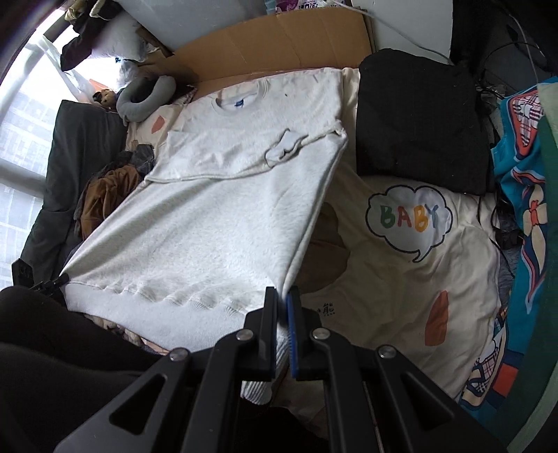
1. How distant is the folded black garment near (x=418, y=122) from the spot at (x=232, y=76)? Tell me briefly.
The spot at (x=232, y=76) and the folded black garment near (x=418, y=122) are 71.2 cm apart.
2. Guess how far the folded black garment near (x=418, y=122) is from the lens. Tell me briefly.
The range from the camera to the folded black garment near (x=418, y=122) is 29.1 cm.
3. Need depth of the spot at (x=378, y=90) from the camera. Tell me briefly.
The spot at (x=378, y=90) appears at a camera distance of 33.4 cm.
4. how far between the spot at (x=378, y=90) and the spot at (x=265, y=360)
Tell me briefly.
Between the spot at (x=378, y=90) and the spot at (x=265, y=360), the distance is 48.0 cm.
